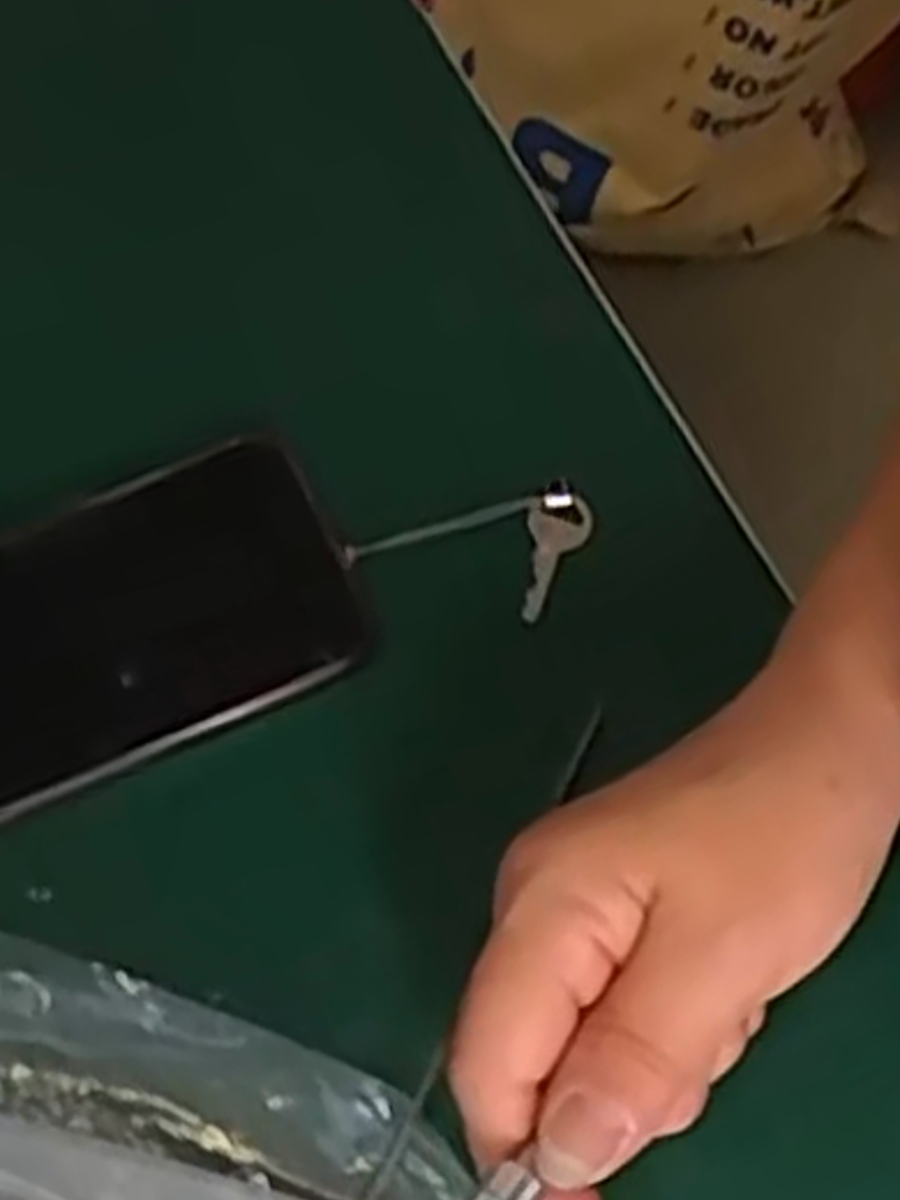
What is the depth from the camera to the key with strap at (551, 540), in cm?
43.4
